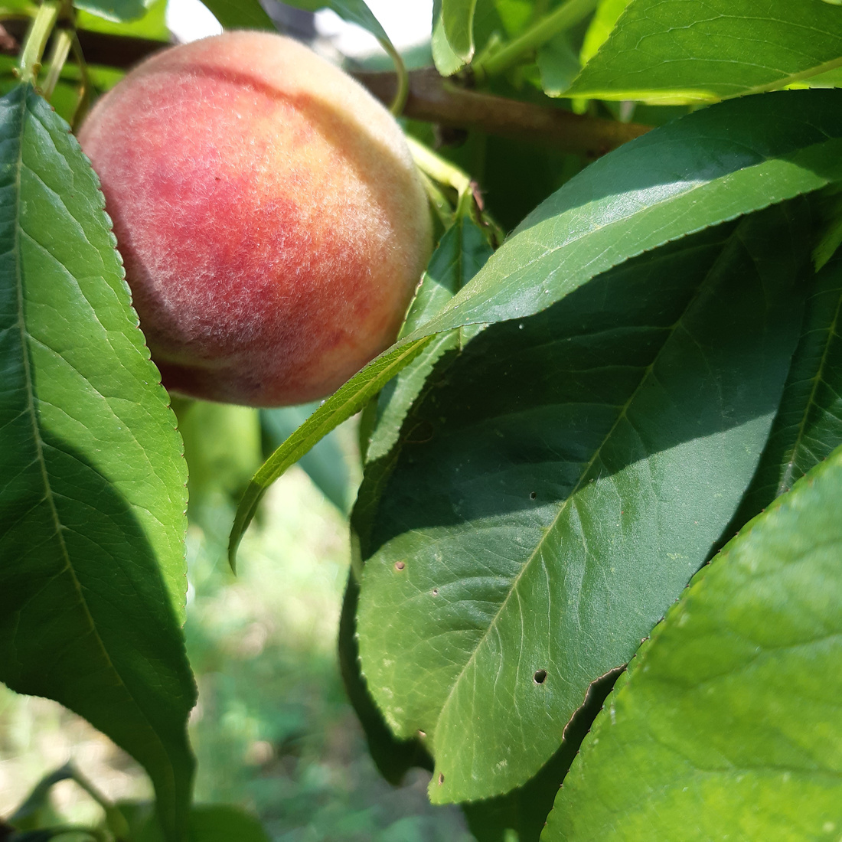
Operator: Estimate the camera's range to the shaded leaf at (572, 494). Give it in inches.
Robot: approx. 7.1 inches
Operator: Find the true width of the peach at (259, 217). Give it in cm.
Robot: approx. 6.0 centimetres
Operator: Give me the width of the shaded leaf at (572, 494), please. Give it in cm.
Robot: approx. 4.9 centimetres
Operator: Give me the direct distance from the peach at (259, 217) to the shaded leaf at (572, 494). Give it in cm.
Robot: approx. 6.4 centimetres
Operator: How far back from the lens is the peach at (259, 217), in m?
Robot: approx. 0.182 metres
